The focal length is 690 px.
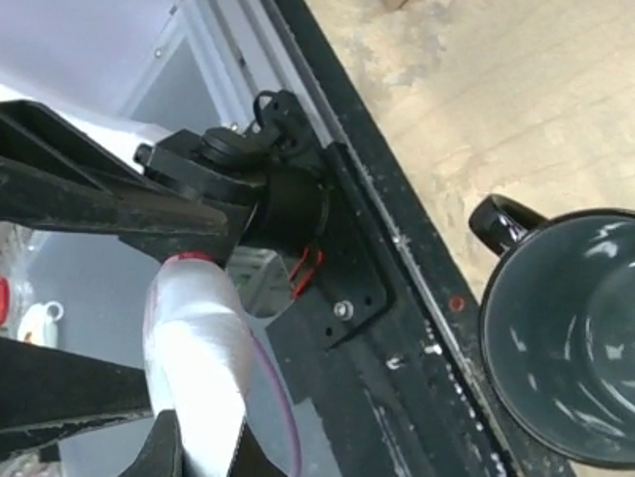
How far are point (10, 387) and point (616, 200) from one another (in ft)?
1.00

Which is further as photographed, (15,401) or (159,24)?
(159,24)

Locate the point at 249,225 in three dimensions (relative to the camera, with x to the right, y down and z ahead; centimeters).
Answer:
(-4.6, -0.8, 44.6)

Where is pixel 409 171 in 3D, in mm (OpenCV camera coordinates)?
(58, -44, 466)

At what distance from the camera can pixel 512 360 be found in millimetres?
288

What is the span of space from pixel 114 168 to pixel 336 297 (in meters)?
0.28

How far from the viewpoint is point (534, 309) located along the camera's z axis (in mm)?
302

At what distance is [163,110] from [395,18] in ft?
0.95

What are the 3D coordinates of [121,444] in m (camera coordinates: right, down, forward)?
(-0.197, 0.206, 0.664)

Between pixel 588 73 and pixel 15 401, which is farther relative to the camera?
pixel 588 73

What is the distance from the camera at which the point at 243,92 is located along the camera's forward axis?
1.940ft

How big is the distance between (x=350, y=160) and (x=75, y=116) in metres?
0.20

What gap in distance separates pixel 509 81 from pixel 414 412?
20.7cm

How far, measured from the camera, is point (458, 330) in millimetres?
430

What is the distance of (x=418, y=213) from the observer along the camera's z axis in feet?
1.50

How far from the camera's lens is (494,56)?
0.43 m

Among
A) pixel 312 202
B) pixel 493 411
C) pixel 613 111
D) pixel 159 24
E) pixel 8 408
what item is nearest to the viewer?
pixel 8 408

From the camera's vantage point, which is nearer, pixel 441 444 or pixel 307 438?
pixel 441 444

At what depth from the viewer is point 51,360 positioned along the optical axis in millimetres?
233

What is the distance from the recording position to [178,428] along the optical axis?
0.12 meters

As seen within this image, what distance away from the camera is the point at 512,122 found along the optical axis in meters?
0.42

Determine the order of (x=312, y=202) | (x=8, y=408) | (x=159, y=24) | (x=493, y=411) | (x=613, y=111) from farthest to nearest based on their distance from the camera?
(x=159, y=24) → (x=312, y=202) → (x=493, y=411) → (x=613, y=111) → (x=8, y=408)

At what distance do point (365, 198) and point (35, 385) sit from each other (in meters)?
0.31
